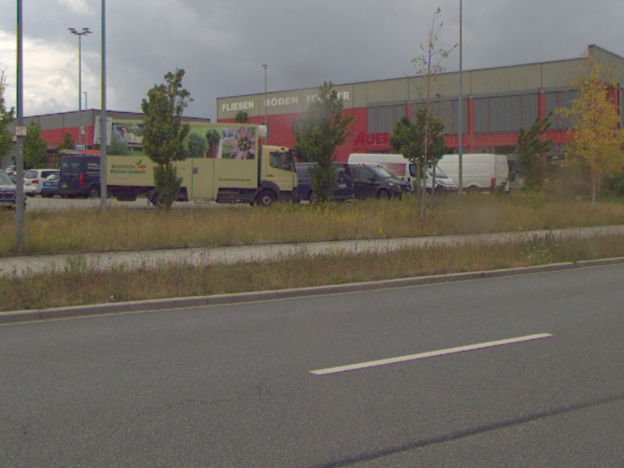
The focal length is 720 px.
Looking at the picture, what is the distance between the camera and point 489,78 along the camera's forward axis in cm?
6996

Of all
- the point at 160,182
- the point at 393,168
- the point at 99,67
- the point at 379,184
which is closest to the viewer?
the point at 99,67

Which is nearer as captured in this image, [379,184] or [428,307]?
[428,307]

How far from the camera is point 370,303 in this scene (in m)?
9.19

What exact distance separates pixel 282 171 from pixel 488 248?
15182 mm

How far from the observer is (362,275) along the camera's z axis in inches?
452

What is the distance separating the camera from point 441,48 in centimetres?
2325

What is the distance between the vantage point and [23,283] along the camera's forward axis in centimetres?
1002

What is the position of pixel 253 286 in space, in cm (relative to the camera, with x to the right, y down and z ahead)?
(-83, 69, 1002)

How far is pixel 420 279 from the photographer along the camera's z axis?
458 inches

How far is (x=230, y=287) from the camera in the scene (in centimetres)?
990

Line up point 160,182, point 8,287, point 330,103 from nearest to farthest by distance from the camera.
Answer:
1. point 8,287
2. point 160,182
3. point 330,103

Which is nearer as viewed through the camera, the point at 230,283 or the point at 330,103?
the point at 230,283

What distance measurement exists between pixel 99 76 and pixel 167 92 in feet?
7.95

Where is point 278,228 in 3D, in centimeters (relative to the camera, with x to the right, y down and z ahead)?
(-87, -13, 1840)

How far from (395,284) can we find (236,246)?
5.14 metres

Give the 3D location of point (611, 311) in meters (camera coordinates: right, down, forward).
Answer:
(3.38, 0.83, 8.81)

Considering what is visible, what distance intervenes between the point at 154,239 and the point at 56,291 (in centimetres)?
616

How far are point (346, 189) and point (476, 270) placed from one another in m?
20.1

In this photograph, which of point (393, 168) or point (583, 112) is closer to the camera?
point (583, 112)

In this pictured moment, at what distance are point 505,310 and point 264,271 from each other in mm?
3641

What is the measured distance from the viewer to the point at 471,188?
3897 centimetres

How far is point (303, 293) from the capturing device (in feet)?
33.1
